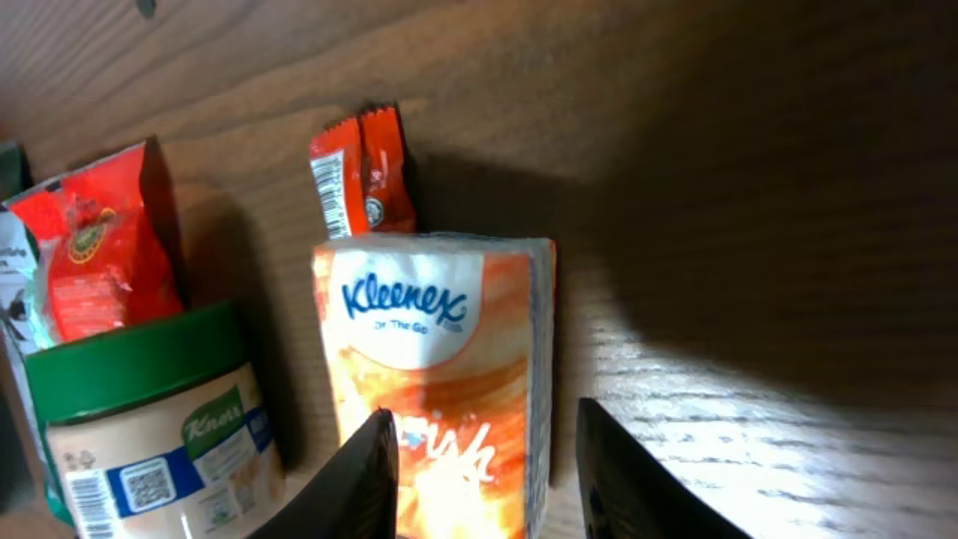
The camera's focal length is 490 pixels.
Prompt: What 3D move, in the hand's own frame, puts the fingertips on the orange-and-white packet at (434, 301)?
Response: Left 8 mm; up 25 mm; forward 13 mm

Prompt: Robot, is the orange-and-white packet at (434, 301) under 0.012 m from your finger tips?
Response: No

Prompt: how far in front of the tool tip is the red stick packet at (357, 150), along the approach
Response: Roughly 63 mm

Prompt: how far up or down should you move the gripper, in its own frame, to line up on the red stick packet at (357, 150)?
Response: Up 45 mm

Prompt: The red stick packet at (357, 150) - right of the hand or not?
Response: No

